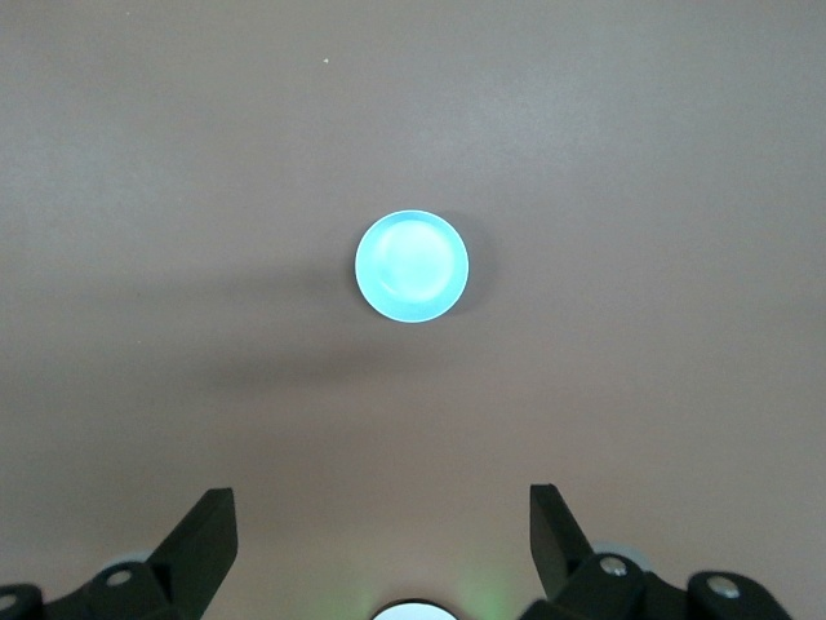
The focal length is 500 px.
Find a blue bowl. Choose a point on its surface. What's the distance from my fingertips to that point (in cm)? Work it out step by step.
Where the fingertips would meet: pixel (383, 494), depth ≈ 16.4 cm
Blue bowl: pixel (411, 255), depth ≈ 57.4 cm
Forward = object depth − fingertip depth = 57.4 − 16.4 = 41.0 cm
Right of the fingertips ≈ 0.5 cm
Down from the fingertips ≈ -12.5 cm
Total distance = √(forward² + right² + down²) = √(41.0² + 0.5² + (-12.5)²) = 42.9 cm
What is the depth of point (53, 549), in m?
0.69
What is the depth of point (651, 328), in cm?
58.6
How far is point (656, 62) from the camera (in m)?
0.52
